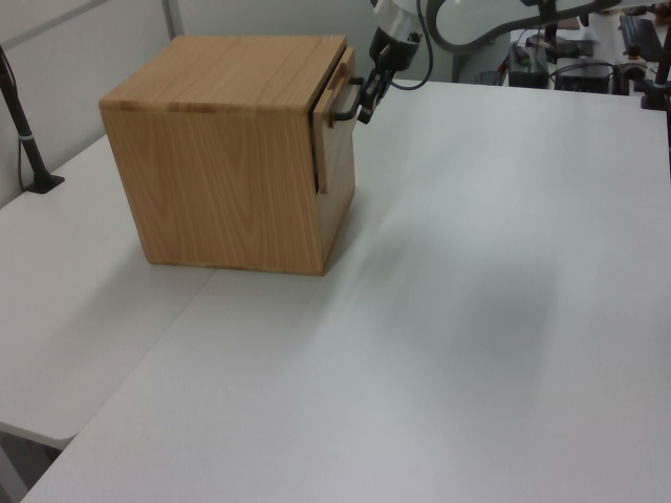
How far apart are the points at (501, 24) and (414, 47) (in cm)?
20.0
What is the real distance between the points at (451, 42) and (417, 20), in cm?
11.7
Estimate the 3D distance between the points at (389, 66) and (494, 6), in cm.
23.3
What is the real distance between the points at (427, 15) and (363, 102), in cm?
23.6
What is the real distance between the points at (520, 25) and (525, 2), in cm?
3.1
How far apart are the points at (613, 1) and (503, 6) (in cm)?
13.7
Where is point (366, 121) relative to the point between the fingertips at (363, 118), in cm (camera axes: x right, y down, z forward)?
0.5, 0.5, -0.7
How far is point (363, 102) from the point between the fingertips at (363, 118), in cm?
5.8
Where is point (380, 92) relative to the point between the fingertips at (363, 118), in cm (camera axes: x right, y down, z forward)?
2.7, -3.3, -5.9
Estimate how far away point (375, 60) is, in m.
1.050
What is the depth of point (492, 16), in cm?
85.6
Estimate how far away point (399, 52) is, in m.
1.029
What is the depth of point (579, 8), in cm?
83.0
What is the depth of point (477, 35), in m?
0.874
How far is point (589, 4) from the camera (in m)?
0.824
